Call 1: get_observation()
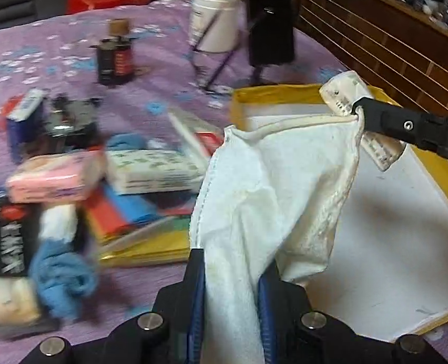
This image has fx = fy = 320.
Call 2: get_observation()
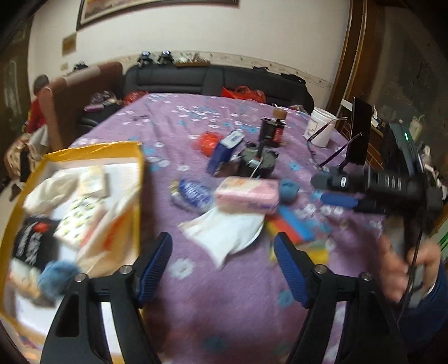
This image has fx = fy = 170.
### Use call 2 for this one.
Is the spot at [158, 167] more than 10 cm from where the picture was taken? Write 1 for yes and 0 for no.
1

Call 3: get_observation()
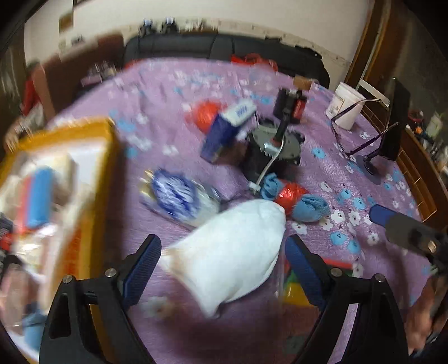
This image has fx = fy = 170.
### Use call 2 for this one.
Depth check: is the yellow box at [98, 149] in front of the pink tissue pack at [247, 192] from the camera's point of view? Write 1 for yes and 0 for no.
0

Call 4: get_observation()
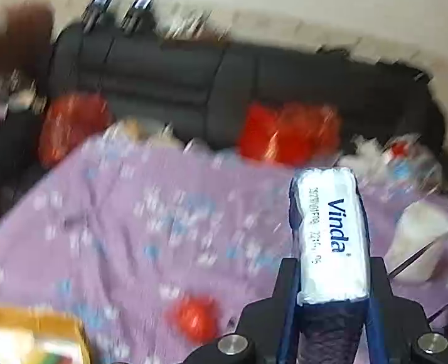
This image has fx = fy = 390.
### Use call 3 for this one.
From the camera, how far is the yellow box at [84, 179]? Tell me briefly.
About 16.5 cm from the camera.

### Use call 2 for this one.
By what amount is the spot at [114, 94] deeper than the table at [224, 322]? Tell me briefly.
110.3 cm, approximately.

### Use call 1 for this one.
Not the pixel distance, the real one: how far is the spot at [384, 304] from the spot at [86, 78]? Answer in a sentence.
It's about 48.4 cm.

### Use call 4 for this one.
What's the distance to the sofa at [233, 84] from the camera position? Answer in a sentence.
It's 157.3 cm away.

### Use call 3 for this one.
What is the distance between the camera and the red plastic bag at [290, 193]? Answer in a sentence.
The depth is 16.1 cm.

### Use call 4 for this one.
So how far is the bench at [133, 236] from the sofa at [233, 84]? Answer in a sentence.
They're about 109.5 cm apart.

